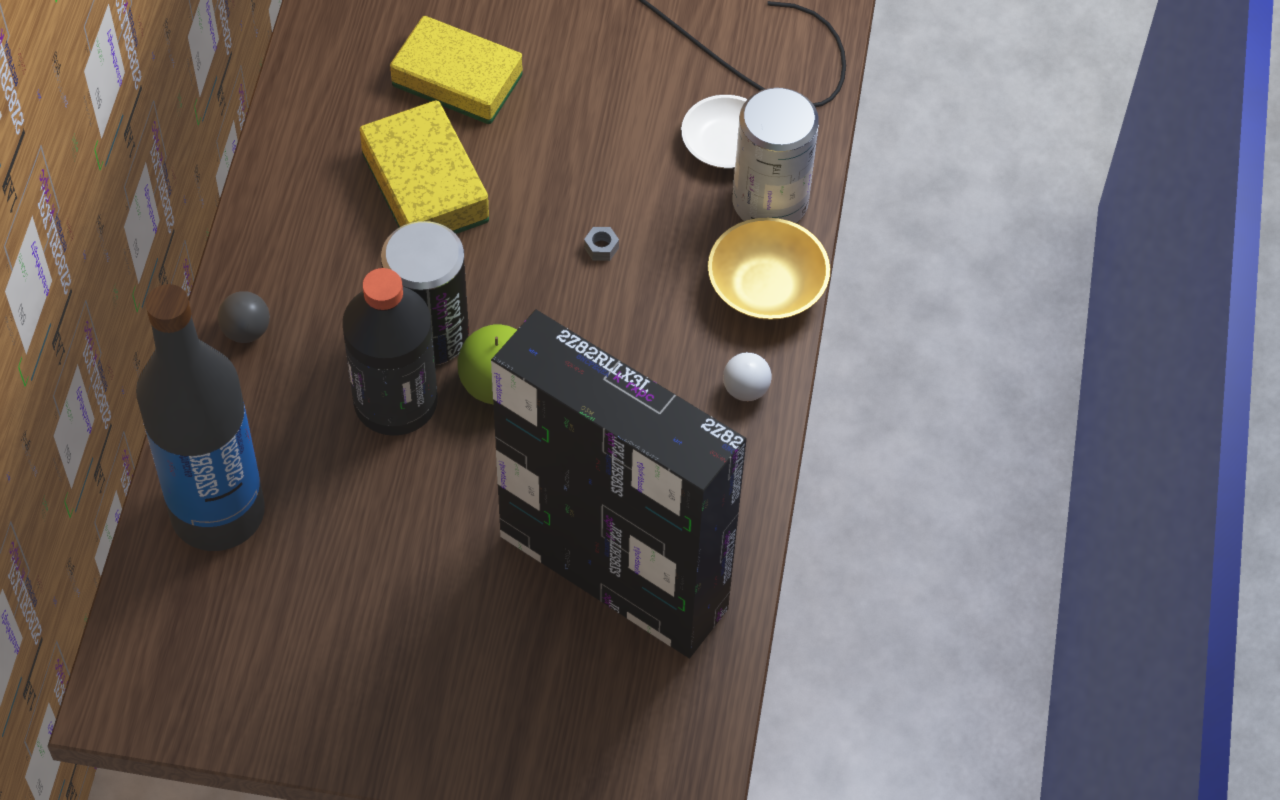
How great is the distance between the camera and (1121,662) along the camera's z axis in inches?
92.46

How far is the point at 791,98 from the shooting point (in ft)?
7.142

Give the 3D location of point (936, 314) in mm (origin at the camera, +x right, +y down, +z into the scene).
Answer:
(361, -104, 3193)

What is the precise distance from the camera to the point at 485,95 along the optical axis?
2288 mm

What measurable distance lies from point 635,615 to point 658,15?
615mm

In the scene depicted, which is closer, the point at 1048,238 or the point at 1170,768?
the point at 1170,768

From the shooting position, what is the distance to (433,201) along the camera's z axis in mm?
2217

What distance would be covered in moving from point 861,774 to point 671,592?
969 mm

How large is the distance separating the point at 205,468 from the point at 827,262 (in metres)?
0.562

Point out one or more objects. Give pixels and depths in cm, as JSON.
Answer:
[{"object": "ball", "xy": [243, 317], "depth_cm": 215.2}, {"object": "bottle", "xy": [198, 430], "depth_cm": 192.6}]

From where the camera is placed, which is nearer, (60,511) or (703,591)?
(703,591)

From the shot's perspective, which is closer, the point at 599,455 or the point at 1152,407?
the point at 599,455

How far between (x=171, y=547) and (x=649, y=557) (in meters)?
0.403

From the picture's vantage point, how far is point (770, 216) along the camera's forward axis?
2.232m

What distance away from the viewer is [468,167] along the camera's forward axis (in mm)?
2237

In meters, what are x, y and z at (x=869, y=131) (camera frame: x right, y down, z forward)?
(0.292, -0.342, 3.336)

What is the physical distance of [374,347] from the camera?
6.684 ft

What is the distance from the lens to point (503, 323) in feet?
7.219
